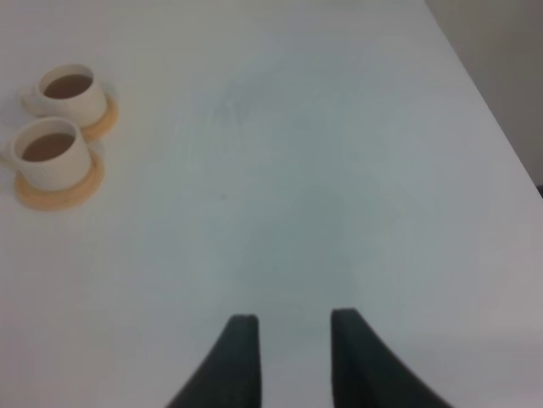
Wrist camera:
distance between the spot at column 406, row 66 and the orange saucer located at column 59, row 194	38.5 cm.
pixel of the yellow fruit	Not in this picture.
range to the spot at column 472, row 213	45.3 cm.
